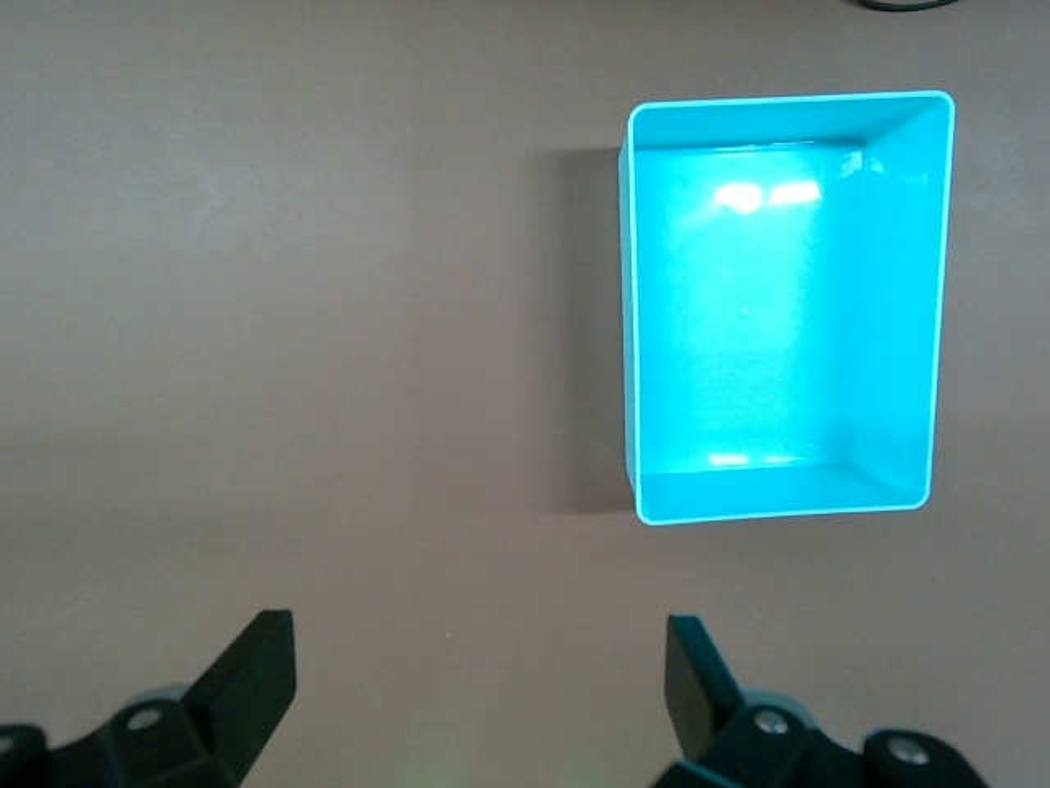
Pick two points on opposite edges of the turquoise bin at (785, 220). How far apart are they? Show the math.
True size ≈ 32.7 cm
Opposite edges: (785, 98), (795, 513)
Size in pixels = √((795 − 785)² + (513 − 98)²) = 415 px
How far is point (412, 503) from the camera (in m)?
0.613
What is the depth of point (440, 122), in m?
0.554
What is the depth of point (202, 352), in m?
0.582
